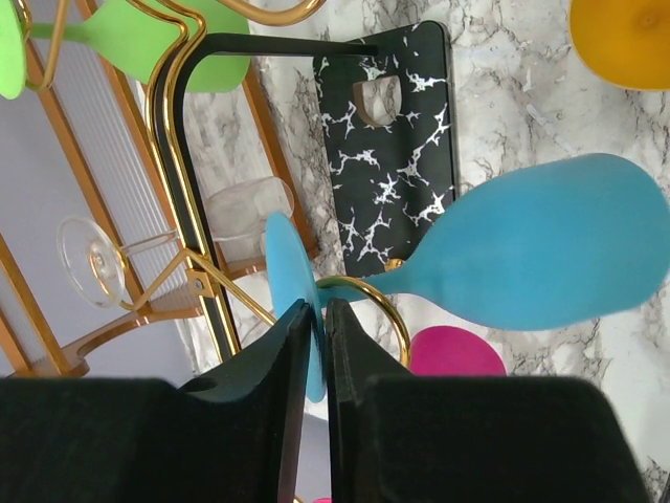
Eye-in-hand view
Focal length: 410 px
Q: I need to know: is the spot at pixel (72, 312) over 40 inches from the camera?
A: No
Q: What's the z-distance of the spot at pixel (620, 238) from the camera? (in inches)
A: 5.9 inches
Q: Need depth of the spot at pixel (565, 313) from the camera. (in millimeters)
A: 157 millimeters
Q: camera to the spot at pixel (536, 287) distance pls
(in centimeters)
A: 15.4 centimeters
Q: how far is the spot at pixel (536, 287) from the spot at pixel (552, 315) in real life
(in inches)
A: 0.6 inches
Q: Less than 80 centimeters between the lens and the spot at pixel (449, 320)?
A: Yes
